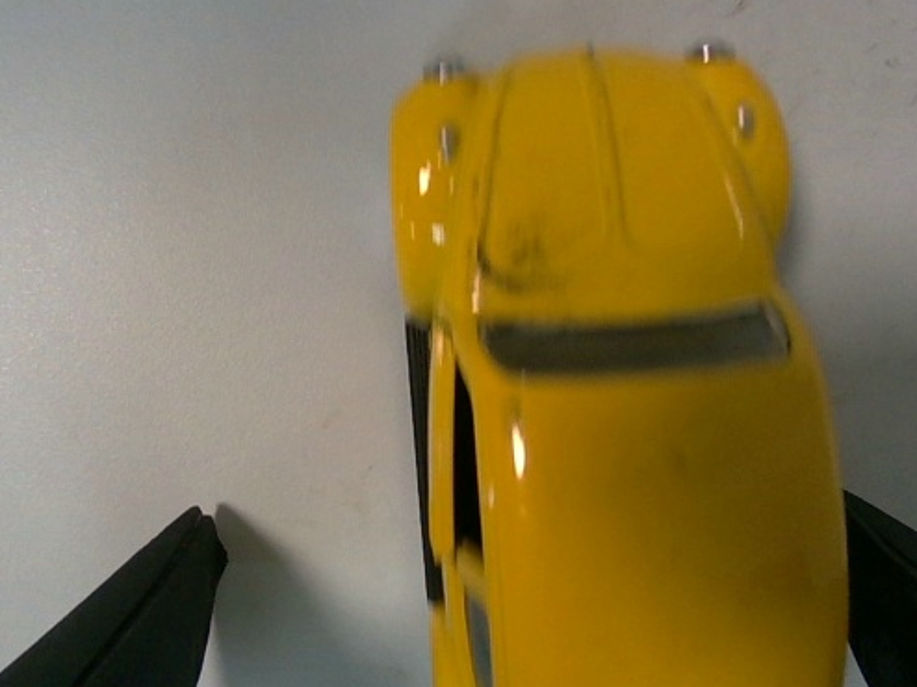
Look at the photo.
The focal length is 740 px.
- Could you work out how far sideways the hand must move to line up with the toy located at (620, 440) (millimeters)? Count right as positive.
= 11
